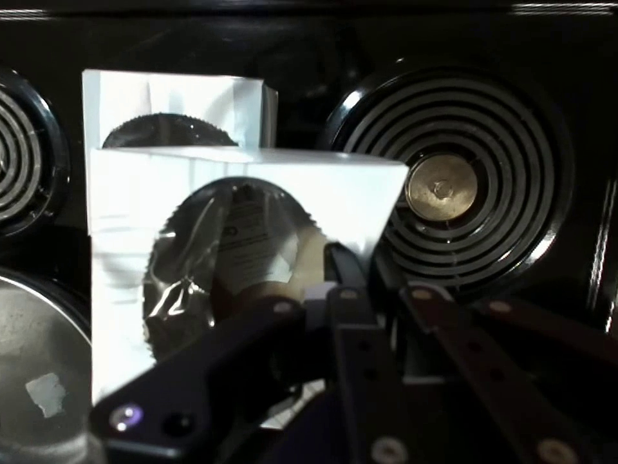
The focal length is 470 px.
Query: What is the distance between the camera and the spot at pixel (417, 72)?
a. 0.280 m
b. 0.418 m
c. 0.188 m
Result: b. 0.418 m
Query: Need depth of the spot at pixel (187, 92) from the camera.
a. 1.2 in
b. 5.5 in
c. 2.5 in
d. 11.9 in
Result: d. 11.9 in
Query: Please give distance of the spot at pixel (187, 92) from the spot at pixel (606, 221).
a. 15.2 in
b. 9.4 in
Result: a. 15.2 in
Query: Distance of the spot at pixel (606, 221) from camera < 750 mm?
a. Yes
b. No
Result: a. Yes
